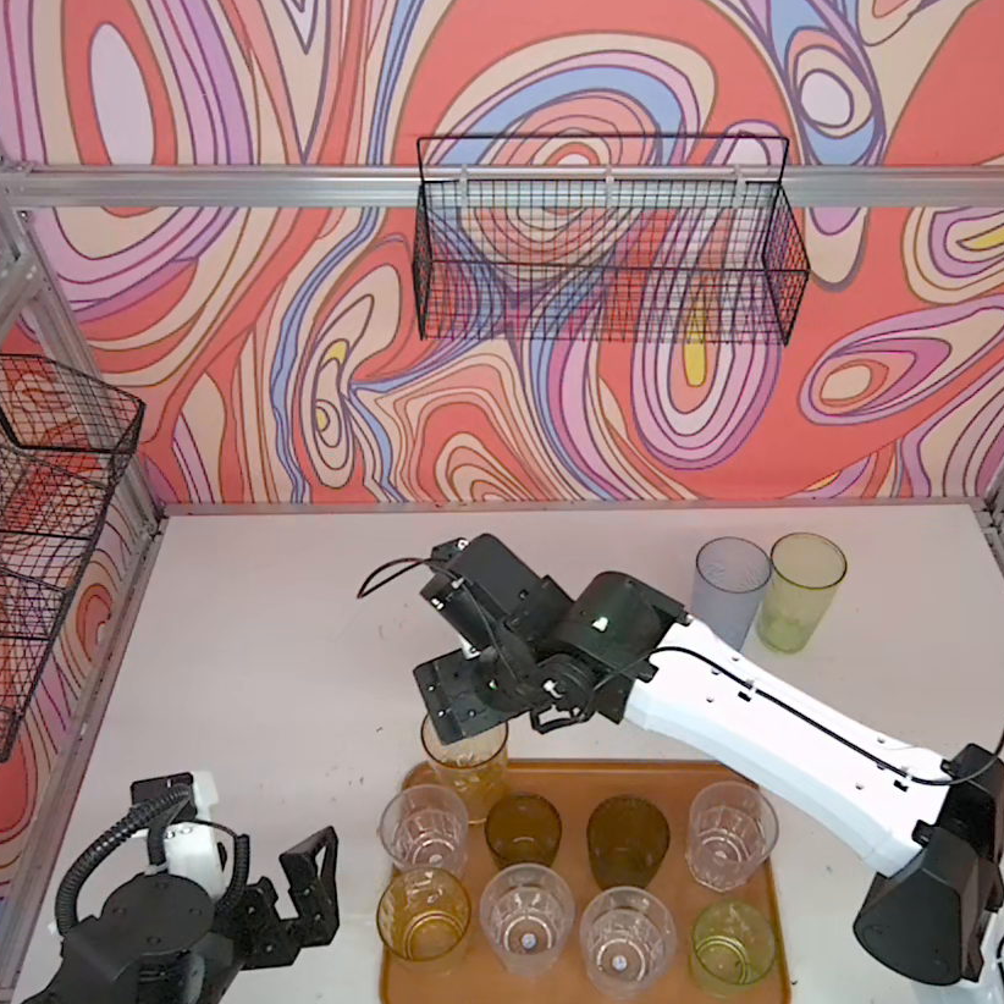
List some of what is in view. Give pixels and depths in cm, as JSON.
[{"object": "brown short glass front", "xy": [519, 827], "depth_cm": 85.8}, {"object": "clear faceted glass", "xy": [428, 827], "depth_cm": 91.2}, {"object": "yellow short plastic glass", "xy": [423, 914], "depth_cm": 87.0}, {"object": "brown tall glass", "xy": [627, 834], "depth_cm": 84.9}, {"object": "clear faceted glass front", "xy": [527, 910], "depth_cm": 87.0}, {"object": "green tall glass", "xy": [806, 568], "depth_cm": 98.3}]
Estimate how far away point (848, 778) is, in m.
0.497
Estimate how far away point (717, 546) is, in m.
1.004
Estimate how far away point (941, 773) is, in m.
0.499
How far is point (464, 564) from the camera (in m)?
0.571
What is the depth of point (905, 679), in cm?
105.5
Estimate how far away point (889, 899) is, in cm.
50.0
